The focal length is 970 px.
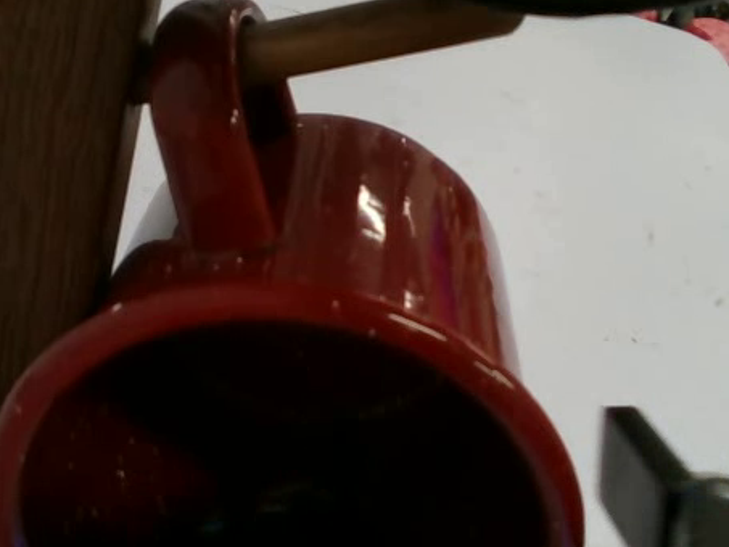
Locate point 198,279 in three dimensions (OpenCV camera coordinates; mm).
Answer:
(-26, 1, 150)

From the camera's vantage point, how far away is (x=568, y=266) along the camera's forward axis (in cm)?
43.6

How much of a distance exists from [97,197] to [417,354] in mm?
65

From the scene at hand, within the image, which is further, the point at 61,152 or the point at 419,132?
the point at 419,132

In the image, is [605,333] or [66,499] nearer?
[66,499]

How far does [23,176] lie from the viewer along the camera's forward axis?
0.167 metres

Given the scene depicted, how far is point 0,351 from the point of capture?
19.1cm

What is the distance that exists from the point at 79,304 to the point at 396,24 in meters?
0.082

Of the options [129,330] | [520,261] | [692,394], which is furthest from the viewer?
[520,261]

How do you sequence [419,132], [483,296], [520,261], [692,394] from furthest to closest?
[419,132] > [520,261] > [692,394] > [483,296]

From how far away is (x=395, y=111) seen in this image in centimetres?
51.1

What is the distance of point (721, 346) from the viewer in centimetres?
41.9

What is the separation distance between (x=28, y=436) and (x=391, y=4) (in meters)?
0.090

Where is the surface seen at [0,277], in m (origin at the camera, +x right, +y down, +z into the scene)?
(-0.068, 0.001, 0.180)

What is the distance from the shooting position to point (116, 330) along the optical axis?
14.7 cm

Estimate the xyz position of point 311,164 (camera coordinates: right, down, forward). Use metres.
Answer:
(-0.010, -0.020, 0.182)

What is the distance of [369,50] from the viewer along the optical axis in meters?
0.151

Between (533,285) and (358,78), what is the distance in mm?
179

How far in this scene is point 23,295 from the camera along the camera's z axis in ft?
0.597

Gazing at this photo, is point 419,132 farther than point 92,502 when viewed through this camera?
Yes

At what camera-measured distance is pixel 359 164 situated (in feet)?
0.612

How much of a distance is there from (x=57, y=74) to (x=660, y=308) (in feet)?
1.081

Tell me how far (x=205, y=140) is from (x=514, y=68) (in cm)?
47.8
